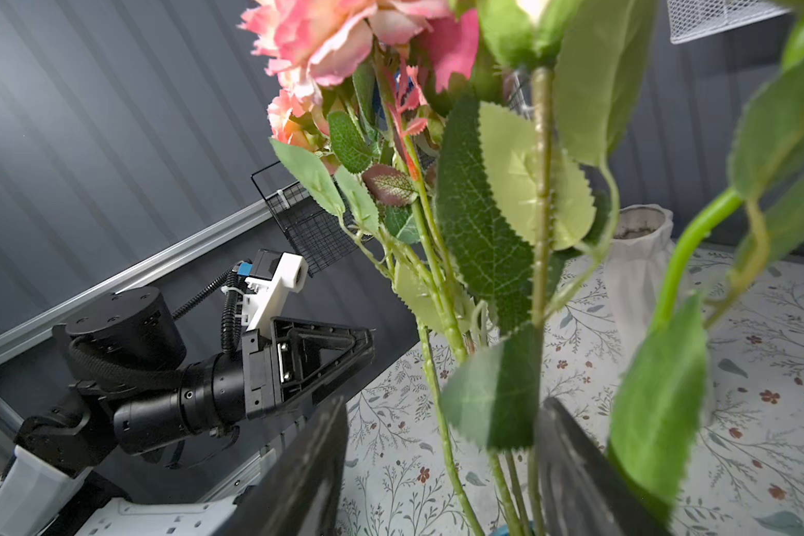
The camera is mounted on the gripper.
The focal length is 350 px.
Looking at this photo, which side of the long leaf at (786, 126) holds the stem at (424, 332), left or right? left
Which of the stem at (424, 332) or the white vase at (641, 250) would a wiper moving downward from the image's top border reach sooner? the white vase
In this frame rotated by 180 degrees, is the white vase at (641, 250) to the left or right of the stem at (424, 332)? left
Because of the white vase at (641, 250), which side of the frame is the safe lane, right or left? left
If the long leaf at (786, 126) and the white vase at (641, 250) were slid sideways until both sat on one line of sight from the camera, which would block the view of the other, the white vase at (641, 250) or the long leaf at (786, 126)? the long leaf
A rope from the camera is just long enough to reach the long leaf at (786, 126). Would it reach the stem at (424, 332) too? no
